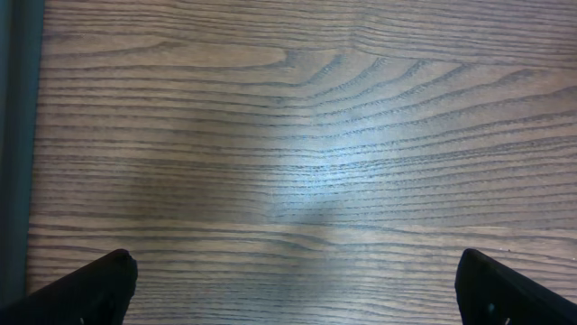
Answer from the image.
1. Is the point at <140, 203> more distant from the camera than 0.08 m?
Yes
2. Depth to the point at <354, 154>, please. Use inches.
8.1 in
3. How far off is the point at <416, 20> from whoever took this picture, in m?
0.216 m
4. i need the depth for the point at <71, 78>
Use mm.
197 mm
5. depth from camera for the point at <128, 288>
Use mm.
91 mm
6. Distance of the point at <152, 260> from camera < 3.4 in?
No
